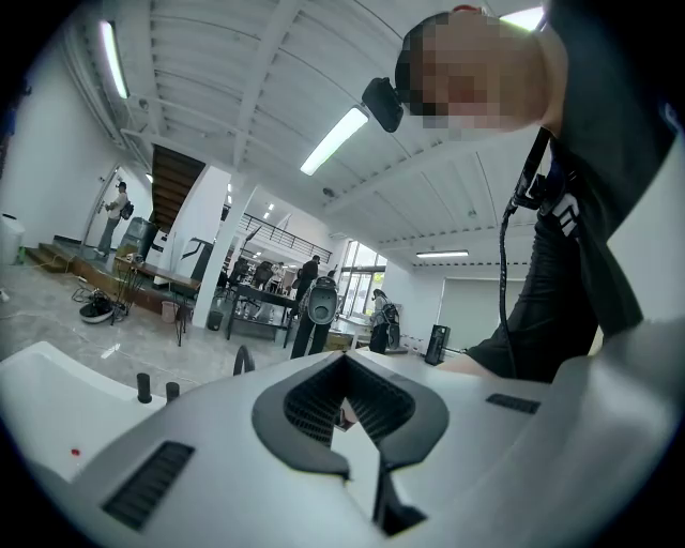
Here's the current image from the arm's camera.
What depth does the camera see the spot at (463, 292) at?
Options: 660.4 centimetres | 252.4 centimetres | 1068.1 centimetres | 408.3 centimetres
408.3 centimetres
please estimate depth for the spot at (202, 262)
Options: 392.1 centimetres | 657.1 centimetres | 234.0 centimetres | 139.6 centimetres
234.0 centimetres
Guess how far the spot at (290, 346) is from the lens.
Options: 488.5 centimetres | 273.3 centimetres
273.3 centimetres
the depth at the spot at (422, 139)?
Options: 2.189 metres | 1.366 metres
1.366 metres
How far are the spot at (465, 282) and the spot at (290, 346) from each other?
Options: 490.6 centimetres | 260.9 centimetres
490.6 centimetres
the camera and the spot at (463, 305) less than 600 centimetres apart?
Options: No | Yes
Yes
